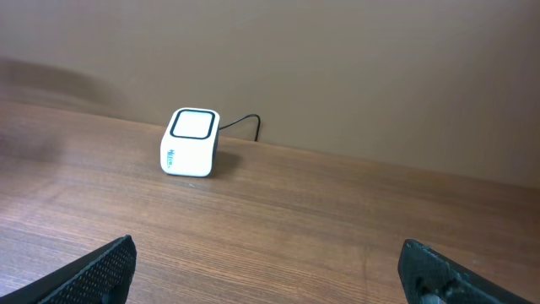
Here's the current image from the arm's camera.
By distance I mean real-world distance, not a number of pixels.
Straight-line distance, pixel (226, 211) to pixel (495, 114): 22 in.
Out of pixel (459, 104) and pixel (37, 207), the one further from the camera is pixel (459, 104).
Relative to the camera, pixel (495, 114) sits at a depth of 21 in.
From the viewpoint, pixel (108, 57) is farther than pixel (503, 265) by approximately 11 in.
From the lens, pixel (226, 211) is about 16 in away.
